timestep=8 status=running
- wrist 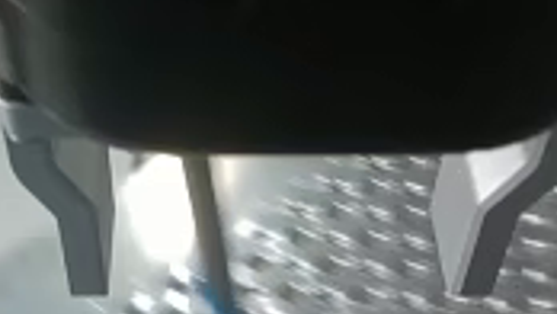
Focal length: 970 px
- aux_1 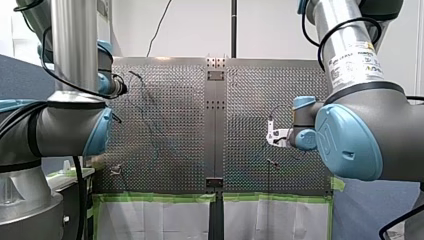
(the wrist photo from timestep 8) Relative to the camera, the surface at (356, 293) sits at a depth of 36 centimetres.
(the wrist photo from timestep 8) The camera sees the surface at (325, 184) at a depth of 40 centimetres.
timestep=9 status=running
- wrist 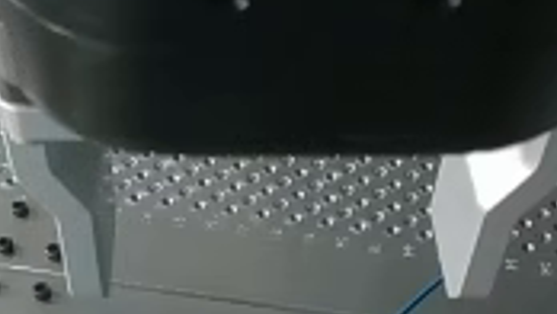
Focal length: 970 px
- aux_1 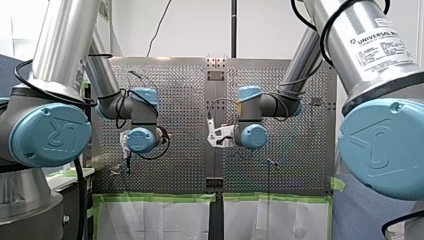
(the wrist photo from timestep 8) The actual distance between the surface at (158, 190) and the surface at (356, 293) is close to 10 centimetres.
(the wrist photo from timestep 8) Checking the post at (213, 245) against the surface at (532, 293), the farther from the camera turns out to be the surface at (532, 293).
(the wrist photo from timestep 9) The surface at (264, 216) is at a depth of 60 centimetres.
